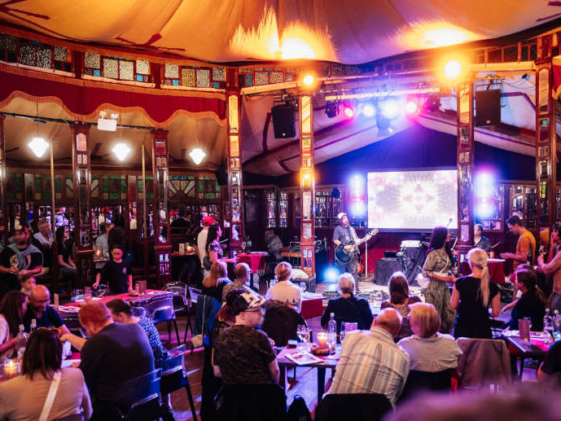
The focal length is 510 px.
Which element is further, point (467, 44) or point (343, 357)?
point (467, 44)

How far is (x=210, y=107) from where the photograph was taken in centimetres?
991

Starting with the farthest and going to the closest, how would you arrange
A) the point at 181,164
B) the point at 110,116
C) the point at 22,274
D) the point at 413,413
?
the point at 181,164 → the point at 110,116 → the point at 22,274 → the point at 413,413

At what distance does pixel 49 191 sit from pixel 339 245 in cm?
673

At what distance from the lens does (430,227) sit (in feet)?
42.8

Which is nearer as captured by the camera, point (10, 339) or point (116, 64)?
point (10, 339)

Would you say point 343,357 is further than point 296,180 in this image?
No

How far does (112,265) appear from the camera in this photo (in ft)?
21.7

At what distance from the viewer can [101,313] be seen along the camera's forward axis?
3.58 meters

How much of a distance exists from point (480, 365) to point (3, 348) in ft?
12.1

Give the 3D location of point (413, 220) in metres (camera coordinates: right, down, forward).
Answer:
(3.43, 0.25, 13.18)

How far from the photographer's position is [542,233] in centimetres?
883

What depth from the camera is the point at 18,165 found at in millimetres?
11126

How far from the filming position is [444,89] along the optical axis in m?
9.26

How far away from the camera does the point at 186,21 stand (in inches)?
313

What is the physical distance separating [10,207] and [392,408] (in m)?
10.7

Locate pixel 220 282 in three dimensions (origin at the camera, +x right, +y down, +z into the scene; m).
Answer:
(-0.61, 0.73, 5.21)

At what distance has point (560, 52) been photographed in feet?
25.2

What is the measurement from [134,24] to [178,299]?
466 centimetres

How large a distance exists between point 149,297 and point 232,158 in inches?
173

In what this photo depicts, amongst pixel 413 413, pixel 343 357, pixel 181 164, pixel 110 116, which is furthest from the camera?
pixel 181 164

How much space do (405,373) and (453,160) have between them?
11.2 m

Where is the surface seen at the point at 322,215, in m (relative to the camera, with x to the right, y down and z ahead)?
(1.24, 0.14, 14.95)
